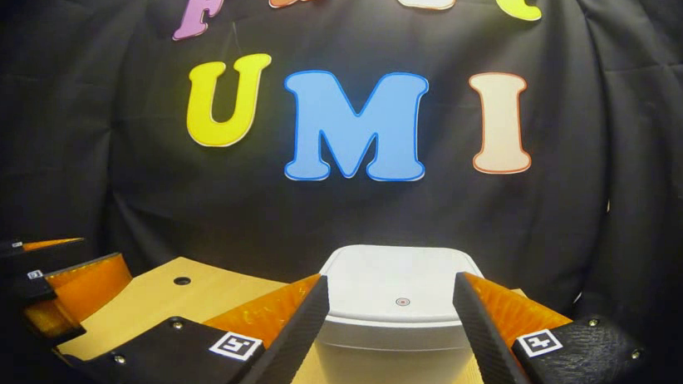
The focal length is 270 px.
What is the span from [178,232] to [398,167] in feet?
2.403

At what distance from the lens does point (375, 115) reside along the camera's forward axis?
598 millimetres

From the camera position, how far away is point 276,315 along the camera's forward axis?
11.0cm

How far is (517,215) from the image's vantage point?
578mm

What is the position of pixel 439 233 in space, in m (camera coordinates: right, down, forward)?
(0.242, 0.124, 0.624)

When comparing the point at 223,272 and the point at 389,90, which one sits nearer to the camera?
the point at 389,90

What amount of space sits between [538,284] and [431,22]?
924 millimetres

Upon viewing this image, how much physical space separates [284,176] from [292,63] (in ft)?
1.109

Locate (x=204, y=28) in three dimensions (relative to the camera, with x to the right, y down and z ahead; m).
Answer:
(-0.502, -0.585, 0.636)

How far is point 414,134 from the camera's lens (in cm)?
59.0

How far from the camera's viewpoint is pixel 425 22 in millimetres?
538

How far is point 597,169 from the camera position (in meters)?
0.488

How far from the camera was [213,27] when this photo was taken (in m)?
0.635

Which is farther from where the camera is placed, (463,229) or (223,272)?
(223,272)

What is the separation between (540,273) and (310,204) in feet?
2.291

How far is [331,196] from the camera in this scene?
65.3cm

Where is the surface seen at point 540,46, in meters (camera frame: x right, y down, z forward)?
(0.540, -0.458, 0.474)

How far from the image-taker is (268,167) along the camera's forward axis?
670mm

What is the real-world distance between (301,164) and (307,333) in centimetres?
56.3

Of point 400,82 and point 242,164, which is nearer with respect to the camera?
point 400,82

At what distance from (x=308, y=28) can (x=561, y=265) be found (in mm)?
1082
